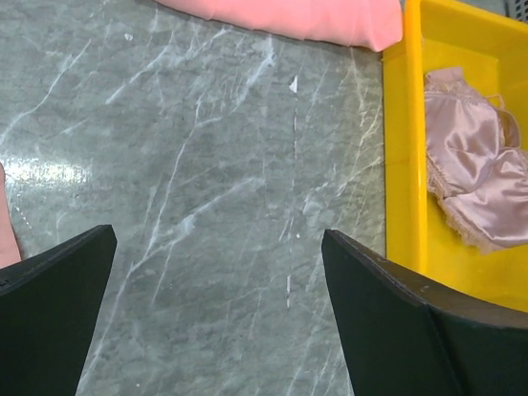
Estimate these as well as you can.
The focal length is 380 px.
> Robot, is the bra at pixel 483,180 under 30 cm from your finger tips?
no
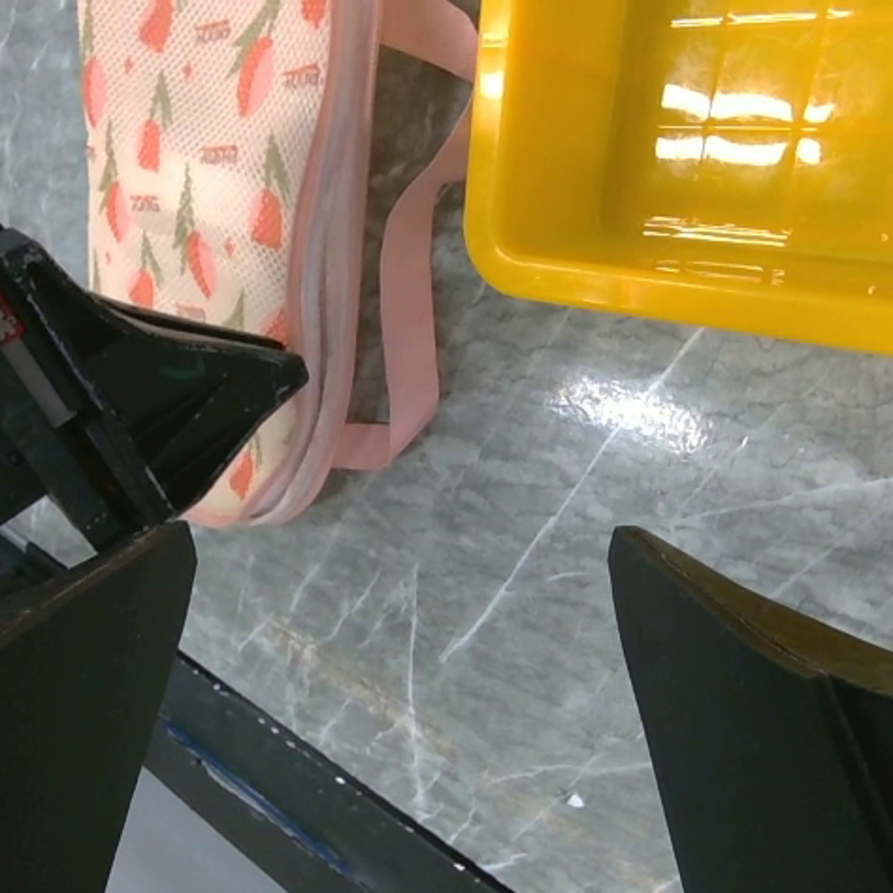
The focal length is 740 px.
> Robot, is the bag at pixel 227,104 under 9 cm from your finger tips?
no
